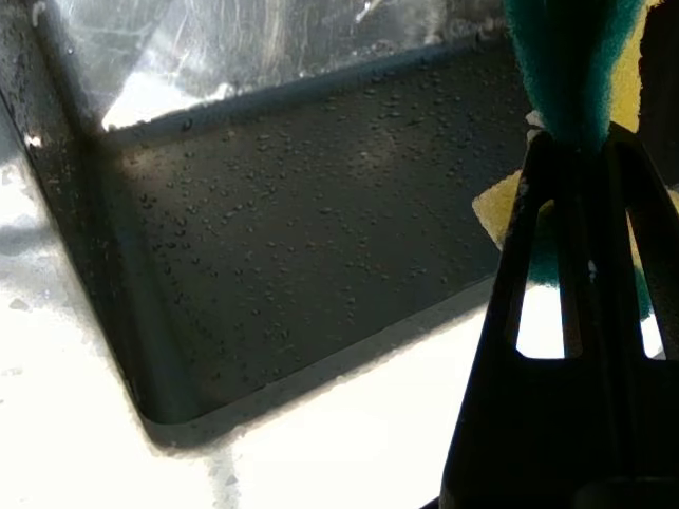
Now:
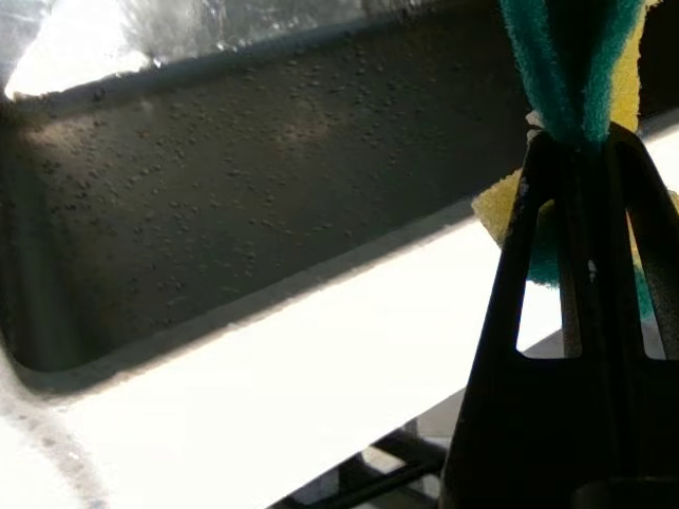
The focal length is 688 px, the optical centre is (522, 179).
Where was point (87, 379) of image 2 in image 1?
[207, 432]
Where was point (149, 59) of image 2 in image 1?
[234, 88]
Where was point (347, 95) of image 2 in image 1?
[428, 127]
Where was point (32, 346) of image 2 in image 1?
[153, 395]
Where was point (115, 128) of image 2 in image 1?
[205, 160]
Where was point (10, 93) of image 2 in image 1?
[105, 124]
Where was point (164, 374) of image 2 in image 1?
[277, 427]
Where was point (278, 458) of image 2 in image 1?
[373, 502]
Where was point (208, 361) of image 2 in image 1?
[318, 413]
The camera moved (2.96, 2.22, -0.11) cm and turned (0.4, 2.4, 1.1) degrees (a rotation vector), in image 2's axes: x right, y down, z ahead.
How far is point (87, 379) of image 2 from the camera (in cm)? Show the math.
Match in image 1: (207, 432)
Lens distortion: small
Corrected for the turn = (207, 432) rotated by (-0.4, -2.4, -1.1) degrees = (176, 449)
Shift in x = 176 - 87 = 89 px
Pixels from centre = 176 - 522 = -346 px
Depth = (focal length * move right - pixels from centre * move ahead) / shift = (688 * 2.96 - (-346) * (-0.11)) / 89 = (2036.48 - 38.06) / 89 = 1998.42 / 89 = 22.5 cm
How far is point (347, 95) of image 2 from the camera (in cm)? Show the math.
Match in image 1: (428, 127)
Lens distortion: small
Corrected for the turn = (428, 127) rotated by (-0.4, -2.4, -1.1) degrees = (398, 134)
Shift in x = 398 - 347 = 51 px
Pixels from centre = 398 - 522 = -124 px
Depth = (focal length * move right - pixels from centre * move ahead) / shift = (688 * 2.96 - (-124) * (-0.11)) / 51 = (2036.48 - 13.64) / 51 = 2022.84 / 51 = 39.7 cm
